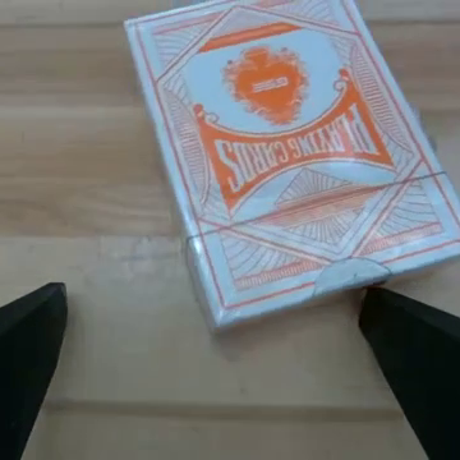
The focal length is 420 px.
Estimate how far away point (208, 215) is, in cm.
9.0
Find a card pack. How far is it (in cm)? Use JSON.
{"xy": [300, 152], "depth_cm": 9.4}
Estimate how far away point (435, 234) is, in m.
0.088
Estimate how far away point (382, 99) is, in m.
0.099
